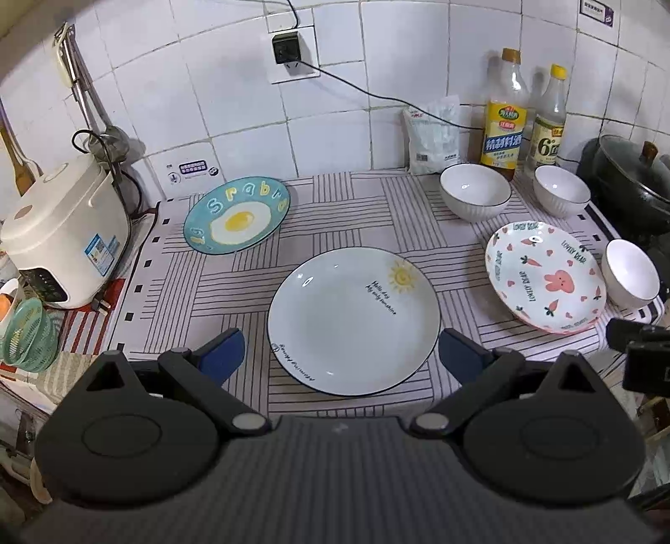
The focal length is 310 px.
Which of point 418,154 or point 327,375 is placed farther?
point 418,154

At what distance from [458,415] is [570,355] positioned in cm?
4.6

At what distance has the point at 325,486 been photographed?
0.044 m

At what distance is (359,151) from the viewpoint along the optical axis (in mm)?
595

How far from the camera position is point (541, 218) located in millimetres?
482

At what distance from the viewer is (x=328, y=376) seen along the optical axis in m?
0.346

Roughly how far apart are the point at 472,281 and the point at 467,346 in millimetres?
336

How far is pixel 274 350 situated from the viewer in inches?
14.09

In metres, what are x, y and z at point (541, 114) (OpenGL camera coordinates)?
(0.396, 0.281, -0.461)

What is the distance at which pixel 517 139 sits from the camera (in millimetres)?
484

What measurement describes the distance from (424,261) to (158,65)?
1.825 ft

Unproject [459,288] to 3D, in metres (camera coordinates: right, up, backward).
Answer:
(0.171, -0.038, -0.411)

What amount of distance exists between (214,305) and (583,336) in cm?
53.1

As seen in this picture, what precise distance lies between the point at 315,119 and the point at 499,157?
0.357 m

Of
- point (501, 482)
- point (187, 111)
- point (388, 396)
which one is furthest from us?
point (187, 111)

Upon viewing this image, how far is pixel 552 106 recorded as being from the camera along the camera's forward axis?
0.439m

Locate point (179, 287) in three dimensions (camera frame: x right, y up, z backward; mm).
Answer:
(-256, -43, -471)

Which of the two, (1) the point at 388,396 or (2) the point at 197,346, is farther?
(2) the point at 197,346

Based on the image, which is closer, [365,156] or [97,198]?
[97,198]

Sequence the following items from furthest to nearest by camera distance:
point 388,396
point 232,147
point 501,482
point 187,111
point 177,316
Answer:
point 232,147, point 187,111, point 177,316, point 388,396, point 501,482

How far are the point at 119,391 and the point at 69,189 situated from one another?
1.650ft

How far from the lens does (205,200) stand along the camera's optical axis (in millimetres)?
566

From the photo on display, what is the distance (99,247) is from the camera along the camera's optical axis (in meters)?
0.439
